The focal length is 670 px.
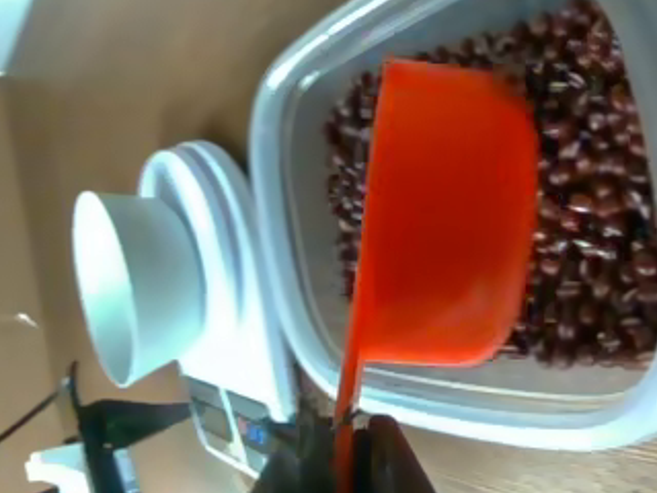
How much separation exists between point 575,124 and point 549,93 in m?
0.011

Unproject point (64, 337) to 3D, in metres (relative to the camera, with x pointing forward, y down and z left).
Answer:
(1.015, 0.134, 0.390)

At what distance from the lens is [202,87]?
0.454 meters

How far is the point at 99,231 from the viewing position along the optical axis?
0.439 meters

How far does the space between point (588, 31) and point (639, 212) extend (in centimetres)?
4.3

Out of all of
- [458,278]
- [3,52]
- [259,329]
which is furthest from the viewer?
[3,52]

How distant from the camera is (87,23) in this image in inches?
26.11

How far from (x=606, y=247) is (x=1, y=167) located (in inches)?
45.95

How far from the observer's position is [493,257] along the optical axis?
11.1 cm

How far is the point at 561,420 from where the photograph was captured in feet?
0.474

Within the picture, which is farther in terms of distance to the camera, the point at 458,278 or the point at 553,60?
the point at 553,60

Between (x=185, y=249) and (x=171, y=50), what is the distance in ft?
0.591

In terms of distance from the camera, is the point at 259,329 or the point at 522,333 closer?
the point at 522,333

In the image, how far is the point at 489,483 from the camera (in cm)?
27.6

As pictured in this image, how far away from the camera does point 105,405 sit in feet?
1.690

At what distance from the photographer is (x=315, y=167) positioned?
0.793ft

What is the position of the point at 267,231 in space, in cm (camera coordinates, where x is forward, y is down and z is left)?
(24.0, -0.6, 2.1)

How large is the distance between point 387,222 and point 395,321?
1.6cm

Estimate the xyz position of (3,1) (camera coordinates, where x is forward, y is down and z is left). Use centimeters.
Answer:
(86.2, -32.0, 42.3)

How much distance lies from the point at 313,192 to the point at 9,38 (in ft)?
3.018

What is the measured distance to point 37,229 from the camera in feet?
3.538

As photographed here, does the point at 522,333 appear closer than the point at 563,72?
No

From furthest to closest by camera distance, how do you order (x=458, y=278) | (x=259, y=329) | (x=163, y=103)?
(x=163, y=103)
(x=259, y=329)
(x=458, y=278)
